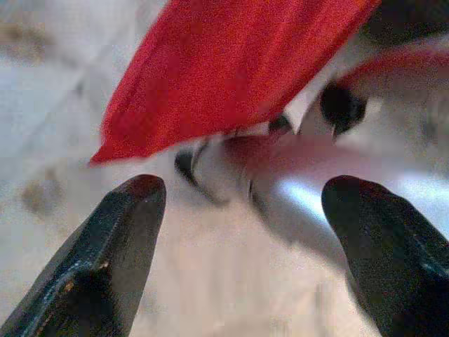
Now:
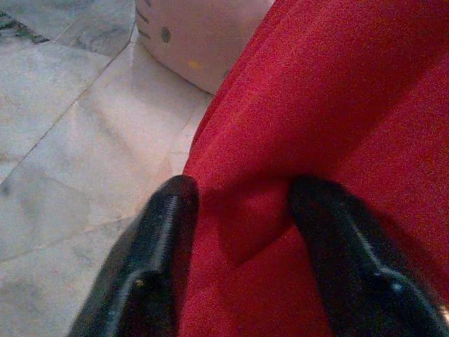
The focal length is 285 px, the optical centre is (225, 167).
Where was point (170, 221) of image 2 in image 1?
on the gripper
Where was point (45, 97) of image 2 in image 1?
[109, 13]
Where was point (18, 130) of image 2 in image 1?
[87, 40]
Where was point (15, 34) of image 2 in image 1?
out of view
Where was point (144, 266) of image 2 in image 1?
on the gripper
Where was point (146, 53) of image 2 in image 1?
out of view
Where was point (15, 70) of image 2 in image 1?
out of view
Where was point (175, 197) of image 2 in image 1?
on the gripper
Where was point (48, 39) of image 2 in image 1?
out of view
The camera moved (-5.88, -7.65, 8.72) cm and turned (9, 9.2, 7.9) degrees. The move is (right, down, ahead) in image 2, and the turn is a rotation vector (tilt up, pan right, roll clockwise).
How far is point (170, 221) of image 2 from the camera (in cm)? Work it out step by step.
In image 1: it moves with the camera, so can't triangulate
Depth ≈ 6.8 cm
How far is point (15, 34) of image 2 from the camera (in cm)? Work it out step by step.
In image 1: out of view, so can't triangulate
Depth ≈ 68.9 cm
